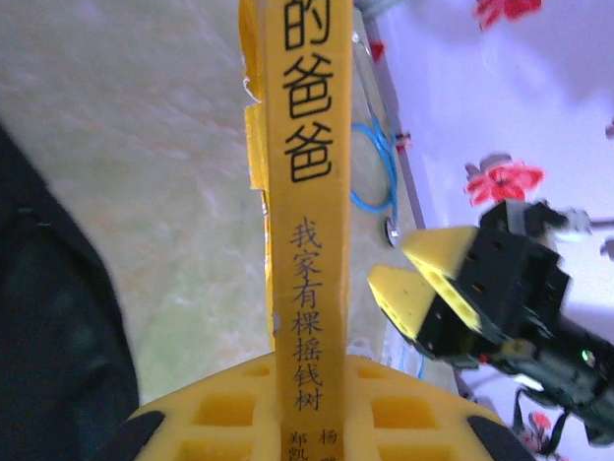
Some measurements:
Are the camera and point (49,316) separated by more than 9 centimetres? (yes/no)
Yes
Please determine how far apart point (180,370) and point (94,49) are. Use centimetres. Roughly is fine. Tell me briefly.
They're about 27 centimetres apart.
In this photo, does point (200,166) lie less than 20 centimetres from the point the shot was taken from? (yes/no)
No
What is the distance between the camera and point (481,150), in centimetres? Roughly is fine. Tell me briefly.
63 centimetres from the camera.
Say the depth of point (94,49). Use centimetres. Roughly is fine. Tell me briefly.
The camera is 31 centimetres from point (94,49).
Give me the depth of point (219,317). Use centimetres. Roughly is fine. Tell me briefly.
Looks like 35 centimetres.
Depth check: which is nearer the camera, point (192,60) or point (180,370)? Tell me briefly.
Looks like point (180,370).
